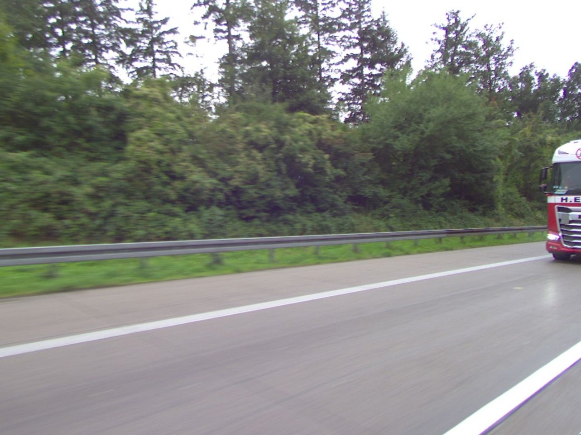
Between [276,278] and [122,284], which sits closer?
[122,284]

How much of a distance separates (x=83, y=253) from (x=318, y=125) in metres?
15.0

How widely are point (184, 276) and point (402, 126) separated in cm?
2059

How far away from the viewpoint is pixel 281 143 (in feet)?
60.6

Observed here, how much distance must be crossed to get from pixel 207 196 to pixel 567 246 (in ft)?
37.8

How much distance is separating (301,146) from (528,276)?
403 inches

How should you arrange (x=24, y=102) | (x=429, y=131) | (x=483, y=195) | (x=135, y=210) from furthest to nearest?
(x=483, y=195), (x=429, y=131), (x=24, y=102), (x=135, y=210)

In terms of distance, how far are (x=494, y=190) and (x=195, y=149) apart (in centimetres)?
2384

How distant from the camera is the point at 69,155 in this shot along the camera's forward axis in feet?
48.9

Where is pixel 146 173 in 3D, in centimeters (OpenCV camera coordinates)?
(-484, -141, 1465)

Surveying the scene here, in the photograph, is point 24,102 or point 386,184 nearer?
point 24,102

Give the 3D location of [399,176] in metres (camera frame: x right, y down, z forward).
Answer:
(6.09, -2.24, 26.47)

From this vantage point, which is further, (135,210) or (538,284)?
(135,210)

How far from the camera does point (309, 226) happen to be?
60.0 feet

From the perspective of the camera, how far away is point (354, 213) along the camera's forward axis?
23.4 meters

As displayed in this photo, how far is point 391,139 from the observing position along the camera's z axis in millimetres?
24417

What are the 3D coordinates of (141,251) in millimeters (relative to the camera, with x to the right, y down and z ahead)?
(-3220, 711, 9371)

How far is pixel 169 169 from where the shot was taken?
15.4m

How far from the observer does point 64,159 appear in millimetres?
13316

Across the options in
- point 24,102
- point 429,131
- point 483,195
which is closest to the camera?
point 24,102

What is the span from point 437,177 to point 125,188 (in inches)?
829

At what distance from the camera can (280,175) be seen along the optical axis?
1862cm

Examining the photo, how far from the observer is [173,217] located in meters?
14.6
